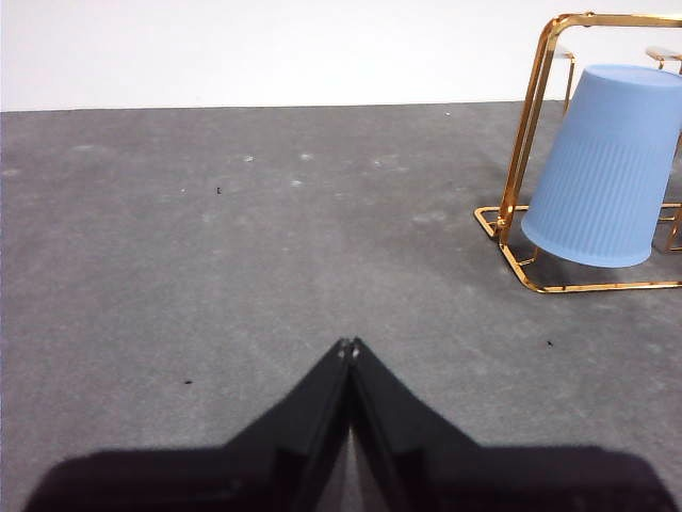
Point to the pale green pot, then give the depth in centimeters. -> no pale green pot in this image
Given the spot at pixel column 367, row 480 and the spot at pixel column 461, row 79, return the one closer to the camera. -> spot at pixel column 367, row 480
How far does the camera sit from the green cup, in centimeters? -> not in this picture
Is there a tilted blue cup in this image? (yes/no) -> yes
